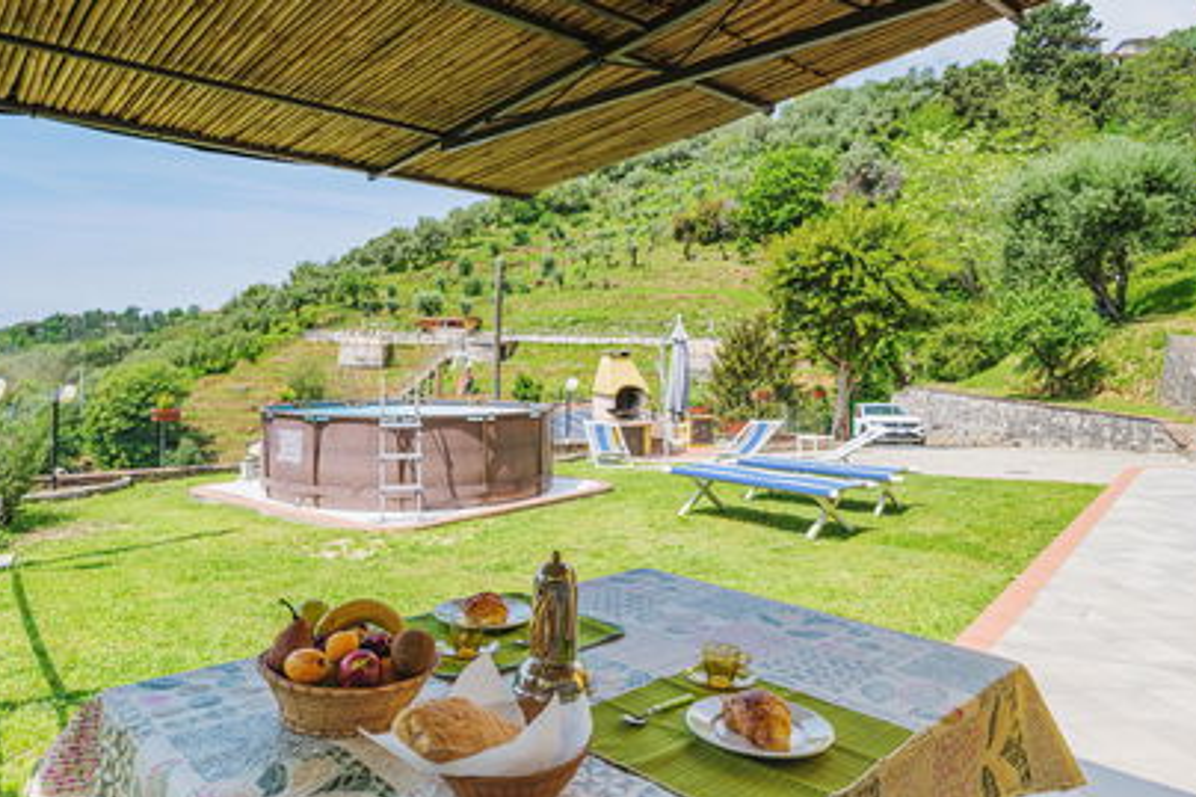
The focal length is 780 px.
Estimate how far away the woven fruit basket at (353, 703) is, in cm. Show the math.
Endpoints: (257, 667), (425, 684)
True size ≈ 29.0 cm
Size in the image = √((425 - 257)² + (684 - 667)²) = 169 px
Depth = focal length × true size / size in the image = 780 × 29.0 / 169 = 133.8 cm
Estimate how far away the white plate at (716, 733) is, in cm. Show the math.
Endpoints: (684, 722), (835, 735)
True size ≈ 27.1 cm
Size in the image = √((835 - 684)² + (735 - 722)²) = 152 px
Depth = focal length × true size / size in the image = 780 × 27.1 / 152 = 139.1 cm
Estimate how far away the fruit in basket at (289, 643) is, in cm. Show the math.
Endpoints: (264, 666), (309, 624)
True size ≈ 11.0 cm
Size in the image = √((309 - 264)² + (666 - 624)²) = 62 px
Depth = focal length × true size / size in the image = 780 × 11.0 / 62 = 138.4 cm
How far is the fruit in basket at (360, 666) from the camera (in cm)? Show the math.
Endpoints: (337, 668), (383, 668)
True size ≈ 7.9 cm
Size in the image = 383 - 337 = 46 px
Depth = focal length × true size / size in the image = 780 × 7.9 / 46 = 134.0 cm
